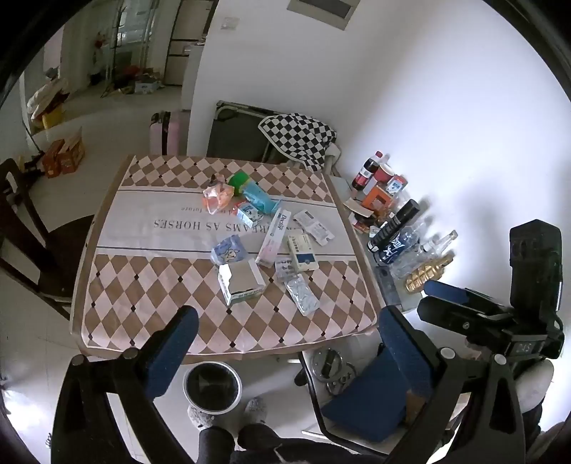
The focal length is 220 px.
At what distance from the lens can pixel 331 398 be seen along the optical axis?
658 millimetres

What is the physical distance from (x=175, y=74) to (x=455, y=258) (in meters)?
3.898

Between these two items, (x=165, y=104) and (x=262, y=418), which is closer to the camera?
(x=262, y=418)

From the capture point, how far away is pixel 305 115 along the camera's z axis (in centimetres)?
131.7

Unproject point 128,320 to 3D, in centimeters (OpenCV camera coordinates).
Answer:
(-37.7, 18.4, 39.3)

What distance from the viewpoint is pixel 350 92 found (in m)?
1.155

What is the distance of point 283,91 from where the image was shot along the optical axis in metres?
1.171

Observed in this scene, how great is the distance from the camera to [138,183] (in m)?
0.613

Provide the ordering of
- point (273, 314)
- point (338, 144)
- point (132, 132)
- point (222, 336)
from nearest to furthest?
point (222, 336) → point (273, 314) → point (338, 144) → point (132, 132)

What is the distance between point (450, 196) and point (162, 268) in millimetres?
1012

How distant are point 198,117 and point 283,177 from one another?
3.021ft

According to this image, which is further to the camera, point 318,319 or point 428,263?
point 428,263

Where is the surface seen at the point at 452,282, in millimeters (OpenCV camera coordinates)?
(643, 152, 656)

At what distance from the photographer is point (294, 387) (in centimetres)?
108.4

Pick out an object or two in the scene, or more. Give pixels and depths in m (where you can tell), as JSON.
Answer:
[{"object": "waste bin", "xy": [212, 386]}, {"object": "tabletop", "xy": [149, 306], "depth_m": 0.435}, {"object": "Doctor tube box", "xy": [273, 237], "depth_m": 0.692}, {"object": "opened carton", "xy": [239, 282], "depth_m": 0.522}, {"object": "orange wrapper", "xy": [218, 195], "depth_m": 0.689}]

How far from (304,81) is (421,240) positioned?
1172 mm

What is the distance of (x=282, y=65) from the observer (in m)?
1.022

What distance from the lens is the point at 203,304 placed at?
0.497 metres
